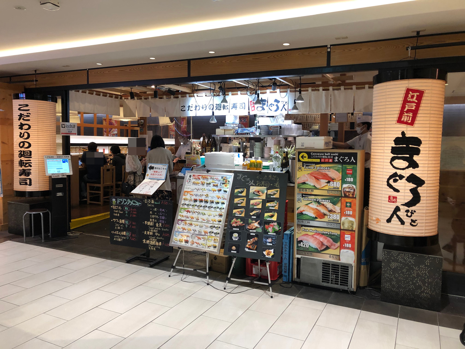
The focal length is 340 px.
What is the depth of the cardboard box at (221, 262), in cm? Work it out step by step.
Edges: (220, 248), (220, 272)
Physical span ≈ 33.3 cm
Span in the image = 272 − 248 = 24 px
Depth = focal length × physical span ÷ span in the image = 340 × 33.3 ÷ 24 = 471.7 cm
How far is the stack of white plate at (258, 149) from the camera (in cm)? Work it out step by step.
Edges: (258, 142), (258, 157)
Physical span ≈ 31.9 cm
Span in the image = 157 − 142 = 15 px
Depth = focal length × physical span ÷ span in the image = 340 × 31.9 ÷ 15 = 723.1 cm
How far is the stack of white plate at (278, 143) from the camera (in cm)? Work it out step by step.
Edges: (278, 137), (276, 151)
Physical span ≈ 33.2 cm
Span in the image = √((278 − 276)² + (151 − 137)²) = 14 px
Depth = focal length × physical span ÷ span in the image = 340 × 33.2 ÷ 14 = 806.3 cm
